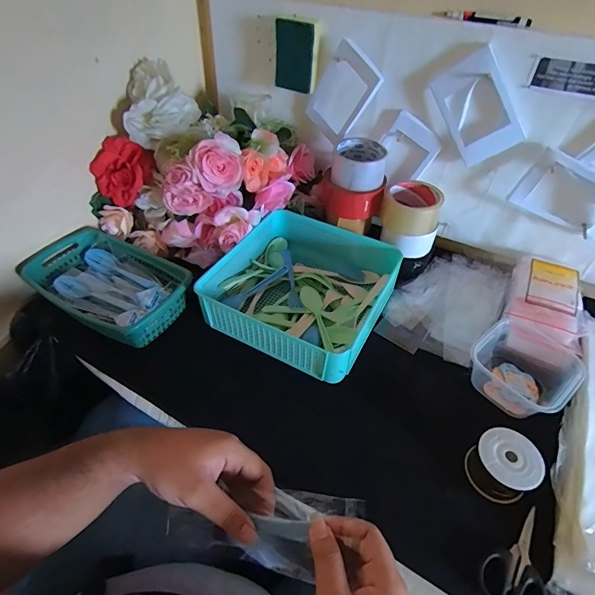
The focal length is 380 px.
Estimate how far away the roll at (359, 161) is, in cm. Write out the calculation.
Opposite edges: (331, 165), (385, 164)
Actual size ≈ 9.0 cm
Apparent size = √((385 - 331)² + (165 - 164)²) = 54 px
Distance from the camera = focal length × actual size / apparent size = 380 × 9.0 / 54 = 63.3 cm
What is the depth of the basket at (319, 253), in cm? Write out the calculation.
Opposite edges: (197, 279), (357, 356)
Actual size ≈ 29.1 cm
Apparent size = √((357 - 197)² + (356 - 279)²) = 178 px
Distance from the camera = focal length × actual size / apparent size = 380 × 29.1 / 178 = 62.1 cm
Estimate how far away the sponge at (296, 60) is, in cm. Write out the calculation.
Opposite edges: (297, 18), (296, 92)
Actual size ≈ 12.2 cm
Apparent size = √((297 - 296)² + (92 - 18)²) = 74 px
Distance from the camera = focal length × actual size / apparent size = 380 × 12.2 / 74 = 62.6 cm
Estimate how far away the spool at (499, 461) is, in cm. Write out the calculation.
Opposite edges: (480, 436), (539, 486)
Actual size ≈ 8.9 cm
Apparent size = √((539 - 480)² + (486 - 436)²) = 77 px
Distance from the camera = focal length × actual size / apparent size = 380 × 8.9 / 77 = 43.9 cm
